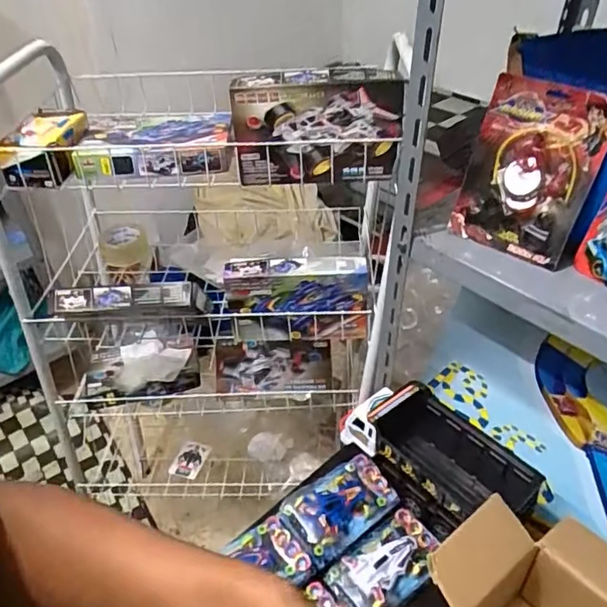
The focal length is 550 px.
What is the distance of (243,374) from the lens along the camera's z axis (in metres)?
1.133

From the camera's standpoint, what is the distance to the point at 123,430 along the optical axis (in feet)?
5.385

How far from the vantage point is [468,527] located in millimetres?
686

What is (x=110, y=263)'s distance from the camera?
48.38 inches

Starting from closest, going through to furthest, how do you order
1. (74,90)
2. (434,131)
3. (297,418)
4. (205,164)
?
1. (205,164)
2. (74,90)
3. (297,418)
4. (434,131)

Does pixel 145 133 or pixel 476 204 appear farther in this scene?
pixel 145 133

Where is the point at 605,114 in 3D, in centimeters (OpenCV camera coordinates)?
(34.5, -21.6, 63.4)

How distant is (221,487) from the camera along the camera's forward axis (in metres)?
1.283

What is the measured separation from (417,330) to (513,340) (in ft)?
1.959

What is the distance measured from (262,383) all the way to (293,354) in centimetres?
8.7

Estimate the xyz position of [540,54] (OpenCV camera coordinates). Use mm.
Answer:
(290, -304, 677)

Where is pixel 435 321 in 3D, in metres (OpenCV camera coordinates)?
(0.355, 0.049, 1.494)

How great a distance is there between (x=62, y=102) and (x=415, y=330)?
3.364 ft

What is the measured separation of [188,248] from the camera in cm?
122.8

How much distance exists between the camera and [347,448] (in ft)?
3.118

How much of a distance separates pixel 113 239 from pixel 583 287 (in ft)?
3.142

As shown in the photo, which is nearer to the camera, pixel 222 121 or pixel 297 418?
pixel 222 121

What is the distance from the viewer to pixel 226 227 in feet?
6.820

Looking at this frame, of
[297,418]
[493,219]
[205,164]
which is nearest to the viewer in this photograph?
[493,219]

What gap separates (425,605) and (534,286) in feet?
1.789

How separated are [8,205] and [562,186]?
149.5 centimetres

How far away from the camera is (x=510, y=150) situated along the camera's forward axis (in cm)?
70.5

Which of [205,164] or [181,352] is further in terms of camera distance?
[181,352]
